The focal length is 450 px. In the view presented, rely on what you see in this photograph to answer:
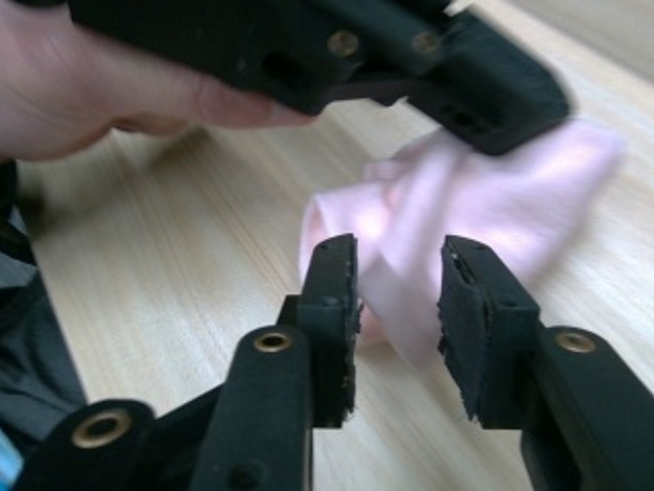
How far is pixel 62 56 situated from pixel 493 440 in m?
0.143

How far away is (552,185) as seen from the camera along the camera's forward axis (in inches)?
4.31

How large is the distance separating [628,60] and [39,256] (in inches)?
9.66

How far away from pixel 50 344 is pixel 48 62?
0.606 feet

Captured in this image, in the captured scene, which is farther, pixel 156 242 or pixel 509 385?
pixel 156 242

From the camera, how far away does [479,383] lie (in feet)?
0.230

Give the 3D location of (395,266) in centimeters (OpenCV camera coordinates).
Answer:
(1.5, 0.5, 9.9)

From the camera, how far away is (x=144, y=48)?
0.310 feet

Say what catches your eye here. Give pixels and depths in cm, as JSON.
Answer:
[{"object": "cloth", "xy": [509, 195], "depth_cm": 11.3}]

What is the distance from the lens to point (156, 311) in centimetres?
16.8

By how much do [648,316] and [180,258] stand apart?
15.8 cm

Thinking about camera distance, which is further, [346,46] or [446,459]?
[446,459]

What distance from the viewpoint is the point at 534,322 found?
6.6cm

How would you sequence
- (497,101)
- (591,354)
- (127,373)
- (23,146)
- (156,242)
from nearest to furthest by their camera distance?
1. (591,354)
2. (497,101)
3. (23,146)
4. (127,373)
5. (156,242)

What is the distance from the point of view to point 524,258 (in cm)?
10.8

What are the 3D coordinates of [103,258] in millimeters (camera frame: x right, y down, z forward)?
(-90, 5, 186)

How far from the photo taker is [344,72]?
0.087 m

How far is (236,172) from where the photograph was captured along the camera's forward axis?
0.184 meters
